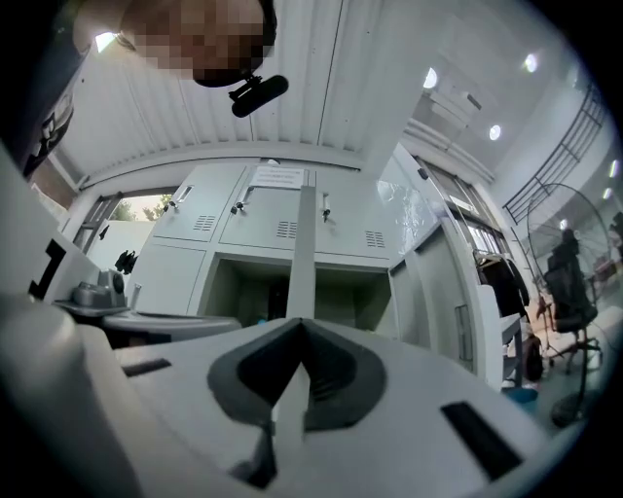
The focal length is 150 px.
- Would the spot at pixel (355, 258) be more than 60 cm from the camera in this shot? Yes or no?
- no
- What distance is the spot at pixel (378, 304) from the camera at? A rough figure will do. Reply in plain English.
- Measured from the camera, the spot at pixel (378, 304) is 52 cm away.
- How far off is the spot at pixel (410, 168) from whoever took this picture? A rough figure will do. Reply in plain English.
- Looking through the camera, the spot at pixel (410, 168) is about 178 cm away.
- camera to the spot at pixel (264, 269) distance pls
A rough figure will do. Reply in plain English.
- The spot at pixel (264, 269) is at a depth of 47 cm.
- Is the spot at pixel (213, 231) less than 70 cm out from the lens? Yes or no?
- yes
